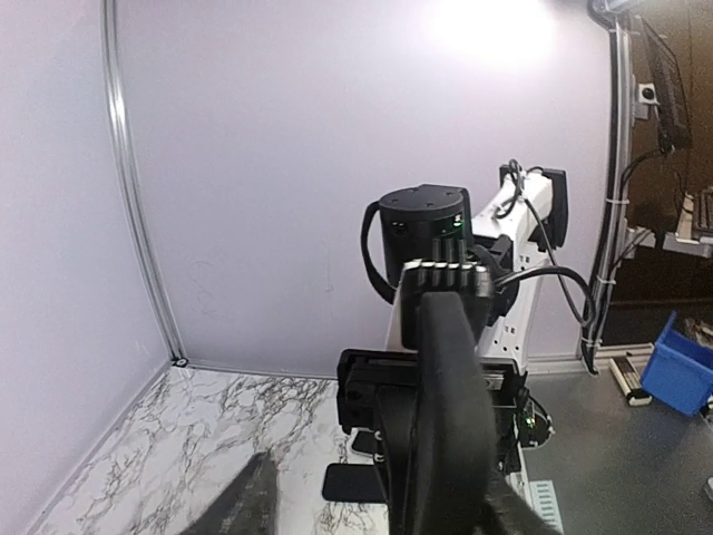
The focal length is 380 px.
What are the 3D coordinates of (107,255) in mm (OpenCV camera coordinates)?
(-564, -42, 697)

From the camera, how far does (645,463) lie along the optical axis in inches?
17.90

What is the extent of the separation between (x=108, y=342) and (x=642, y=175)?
1.14 meters

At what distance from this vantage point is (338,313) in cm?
80.3

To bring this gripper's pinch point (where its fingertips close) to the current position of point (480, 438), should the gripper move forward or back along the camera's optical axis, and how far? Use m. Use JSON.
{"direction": "back", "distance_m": 0.031}

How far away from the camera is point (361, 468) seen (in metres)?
0.08

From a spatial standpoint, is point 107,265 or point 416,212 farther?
point 107,265

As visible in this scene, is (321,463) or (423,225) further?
(321,463)

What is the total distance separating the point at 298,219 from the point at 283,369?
0.36 metres

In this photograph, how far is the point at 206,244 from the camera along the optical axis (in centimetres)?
79.1

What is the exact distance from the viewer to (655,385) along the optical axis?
55.9 centimetres

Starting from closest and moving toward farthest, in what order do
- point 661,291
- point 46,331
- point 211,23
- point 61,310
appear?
point 46,331 < point 61,310 < point 211,23 < point 661,291

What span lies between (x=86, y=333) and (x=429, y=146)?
0.78m

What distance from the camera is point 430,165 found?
65.5cm

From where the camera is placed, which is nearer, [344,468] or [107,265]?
[344,468]

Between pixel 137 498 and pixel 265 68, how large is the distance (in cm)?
81.0

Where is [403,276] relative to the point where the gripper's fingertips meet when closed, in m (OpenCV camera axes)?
(0.014, -0.052, 0.049)

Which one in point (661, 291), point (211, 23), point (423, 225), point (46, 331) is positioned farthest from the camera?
point (661, 291)

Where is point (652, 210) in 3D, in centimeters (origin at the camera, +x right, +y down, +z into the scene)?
(55.5, -12.5, 56.9)

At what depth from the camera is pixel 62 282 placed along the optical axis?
572 millimetres

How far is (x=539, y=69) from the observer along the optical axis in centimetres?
55.0

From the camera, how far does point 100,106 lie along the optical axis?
2.105 ft

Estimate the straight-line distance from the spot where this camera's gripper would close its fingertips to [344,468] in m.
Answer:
0.52

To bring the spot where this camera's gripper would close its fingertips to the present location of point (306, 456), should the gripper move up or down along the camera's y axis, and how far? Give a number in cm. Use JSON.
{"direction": "down", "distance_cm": 25.5}

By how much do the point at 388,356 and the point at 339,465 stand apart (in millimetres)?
436

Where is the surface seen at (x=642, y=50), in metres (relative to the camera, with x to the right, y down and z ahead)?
(0.494, -0.397, 0.457)

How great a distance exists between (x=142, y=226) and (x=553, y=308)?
948 millimetres
